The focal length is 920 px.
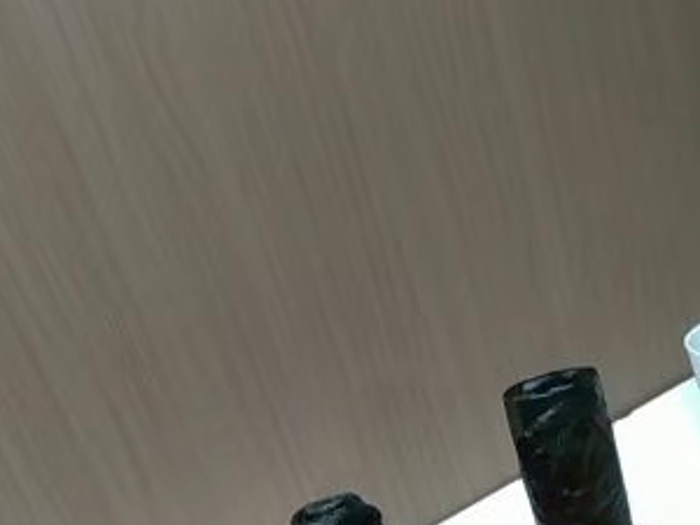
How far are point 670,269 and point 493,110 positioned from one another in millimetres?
201

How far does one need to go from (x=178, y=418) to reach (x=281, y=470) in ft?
0.25

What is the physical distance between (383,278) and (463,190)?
0.08 metres

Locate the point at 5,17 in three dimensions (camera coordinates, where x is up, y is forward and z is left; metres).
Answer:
(0.127, 0.500, 0.180)

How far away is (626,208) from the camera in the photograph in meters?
0.68

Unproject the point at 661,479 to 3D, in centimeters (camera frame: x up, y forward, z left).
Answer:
(-14.7, 60.4, -21.1)

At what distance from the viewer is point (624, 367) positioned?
2.281 feet

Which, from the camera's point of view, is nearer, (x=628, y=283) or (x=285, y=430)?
(x=285, y=430)

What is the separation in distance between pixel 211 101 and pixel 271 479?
23.6cm

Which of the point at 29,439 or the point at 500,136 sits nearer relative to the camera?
the point at 29,439

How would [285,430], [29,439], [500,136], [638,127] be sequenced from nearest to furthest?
[29,439] < [285,430] < [500,136] < [638,127]

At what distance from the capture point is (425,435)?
627 millimetres

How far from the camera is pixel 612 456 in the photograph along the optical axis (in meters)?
0.41

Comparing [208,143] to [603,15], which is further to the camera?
[603,15]

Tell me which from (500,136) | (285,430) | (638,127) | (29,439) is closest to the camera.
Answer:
(29,439)

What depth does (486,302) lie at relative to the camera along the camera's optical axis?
637 millimetres

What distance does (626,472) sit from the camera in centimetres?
62.8

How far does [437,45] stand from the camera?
0.60 meters

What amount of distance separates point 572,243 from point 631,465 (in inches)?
6.44

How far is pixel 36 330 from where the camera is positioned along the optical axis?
1.693ft

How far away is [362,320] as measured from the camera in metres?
0.60

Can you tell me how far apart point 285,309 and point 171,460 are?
116mm

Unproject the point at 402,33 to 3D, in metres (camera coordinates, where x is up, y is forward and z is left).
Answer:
(0.143, 0.592, -0.034)
